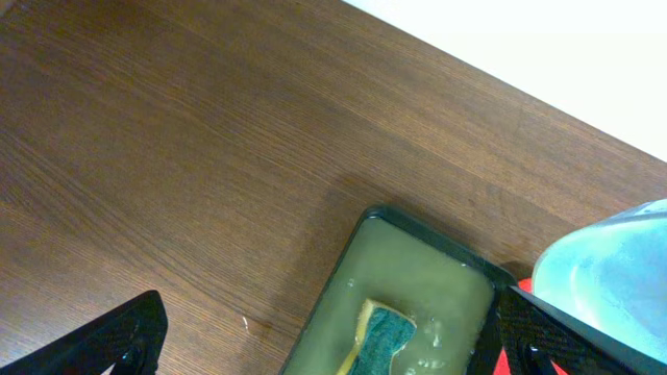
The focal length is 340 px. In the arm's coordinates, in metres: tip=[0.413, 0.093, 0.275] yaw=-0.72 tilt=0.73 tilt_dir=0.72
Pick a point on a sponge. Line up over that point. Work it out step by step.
Sponge: at (386, 328)
Where the gripper would land: (303, 288)
Gap right in the image ~ 0.083 m
Gap up in the image ~ -0.038 m
Image right, in the arm's axes = (cos(yaw), sin(yaw)) = (cos(-0.72), sin(-0.72)) = (0.752, -0.659)
Image up, in the arm's axes = (-sin(yaw), cos(yaw)) = (0.659, 0.752)
Move = gap right * image right + gap up * image up = 0.083 * (0.752, -0.659) + (-0.038) * (0.659, 0.752) = (0.037, -0.083) m
New position = tip + move = (0.413, 0.093) + (0.037, -0.083) = (0.450, 0.010) m
Distance to move = sqrt(0.037**2 + (-0.083)**2) = 0.091 m
Lined up already (within 0.02 m)? 0.091 >= 0.02, so no
